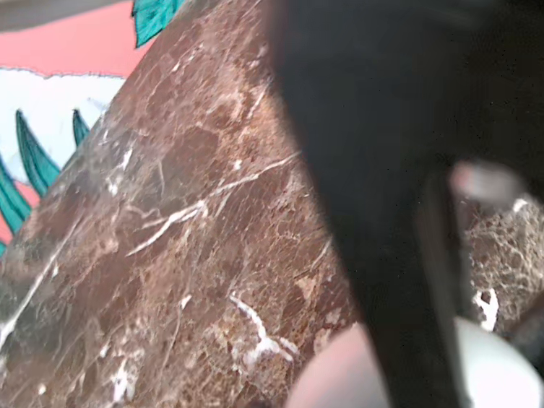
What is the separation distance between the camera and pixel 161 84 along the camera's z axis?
52.8 cm

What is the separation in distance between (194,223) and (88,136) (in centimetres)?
21.2

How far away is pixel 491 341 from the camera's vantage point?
0.246 feet

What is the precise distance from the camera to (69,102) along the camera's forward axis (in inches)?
23.37

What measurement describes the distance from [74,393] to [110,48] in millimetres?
339

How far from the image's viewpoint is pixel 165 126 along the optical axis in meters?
0.493

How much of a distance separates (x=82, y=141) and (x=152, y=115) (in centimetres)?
9.6

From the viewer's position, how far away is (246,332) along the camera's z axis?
0.341 meters

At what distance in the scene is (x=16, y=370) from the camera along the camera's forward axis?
1.563 feet

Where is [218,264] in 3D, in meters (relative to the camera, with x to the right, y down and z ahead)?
(-0.033, 0.039, 0.380)

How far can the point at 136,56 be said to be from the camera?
0.613 m

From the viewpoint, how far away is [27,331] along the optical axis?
1.609 ft

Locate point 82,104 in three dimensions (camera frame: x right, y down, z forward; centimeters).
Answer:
(-19.4, -10.6, 60.1)

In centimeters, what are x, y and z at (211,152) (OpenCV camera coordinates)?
(-4.5, -4.3, 43.8)

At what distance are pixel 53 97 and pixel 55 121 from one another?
25 mm

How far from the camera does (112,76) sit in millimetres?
606
